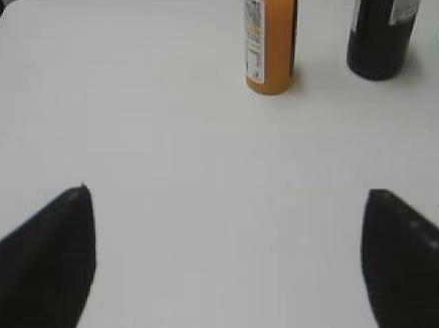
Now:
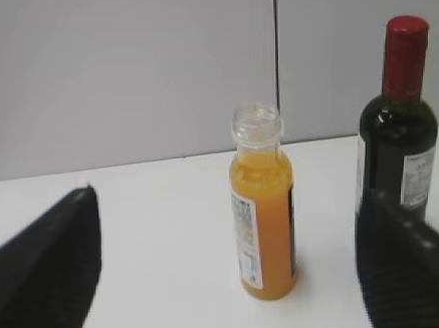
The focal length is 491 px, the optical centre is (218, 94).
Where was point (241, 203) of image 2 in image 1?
[253, 2]
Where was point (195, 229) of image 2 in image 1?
[208, 42]
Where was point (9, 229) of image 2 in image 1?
[45, 32]
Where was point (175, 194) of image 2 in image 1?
[191, 15]
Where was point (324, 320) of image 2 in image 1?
[312, 110]
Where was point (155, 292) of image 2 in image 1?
[173, 84]
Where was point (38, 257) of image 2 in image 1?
on the gripper
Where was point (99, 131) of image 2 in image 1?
out of view
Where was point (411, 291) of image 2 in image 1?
on the gripper
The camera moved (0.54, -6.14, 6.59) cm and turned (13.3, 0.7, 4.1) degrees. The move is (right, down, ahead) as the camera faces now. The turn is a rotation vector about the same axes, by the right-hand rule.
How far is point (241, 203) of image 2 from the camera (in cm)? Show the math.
In image 1: (253, 2)
Lens distortion: small
Without the rotation = (253, 2) rotated by (-13.3, -0.7, -4.1) degrees = (244, 115)
Disparity in y = 115 - 203 = -88 px
Pixels from centre = 115 - 94 = 21 px
Depth = (focal length × move down - pixels from centre × move ahead) / disparity = (491 × (-6.14) - 21 × 6.59) / (-88) = (-3014.74 - 138.39) / (-88) = -3153.13 / (-88) = 35.8 cm
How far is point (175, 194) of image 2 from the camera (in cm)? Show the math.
In image 1: (191, 15)
Lens distortion: small
Without the rotation = (191, 15) rotated by (-13.3, -0.7, -4.1) degrees = (184, 132)
Disparity in y = 132 - 194 = -62 px
Pixels from centre = 132 - 94 = 38 px
Depth = (focal length × move down - pixels from centre × move ahead) / disparity = (491 × (-6.14) - 38 × 6.59) / (-62) = (-3014.74 - 250.42) / (-62) = -3265.16 / (-62) = 52.7 cm
